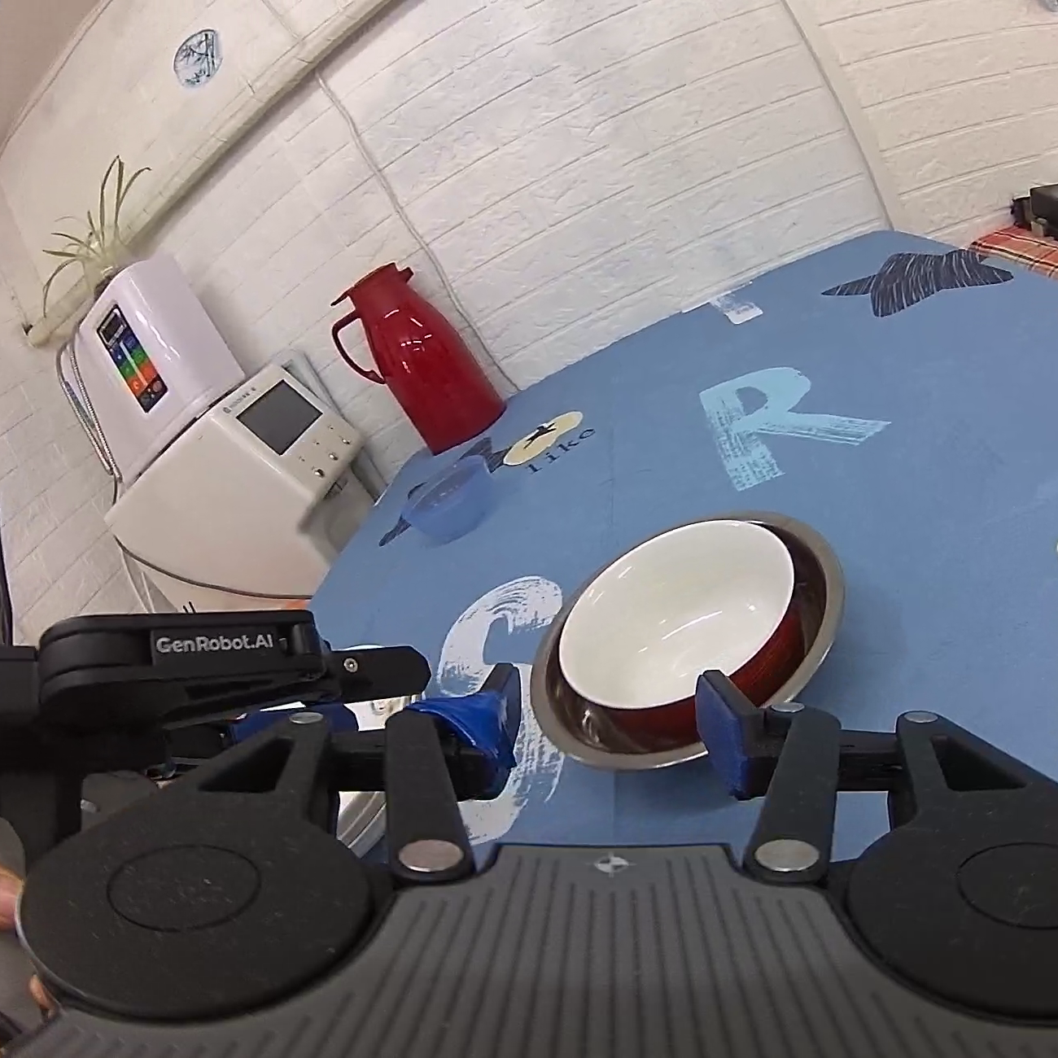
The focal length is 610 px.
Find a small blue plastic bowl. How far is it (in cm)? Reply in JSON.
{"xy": [453, 501], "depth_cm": 56.3}
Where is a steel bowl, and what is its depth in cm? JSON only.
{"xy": [580, 729], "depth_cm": 24.5}
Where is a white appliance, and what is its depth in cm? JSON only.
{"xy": [255, 497], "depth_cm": 81.1}
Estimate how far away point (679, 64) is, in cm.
69.5
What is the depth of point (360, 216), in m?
0.819
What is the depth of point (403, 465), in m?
0.986
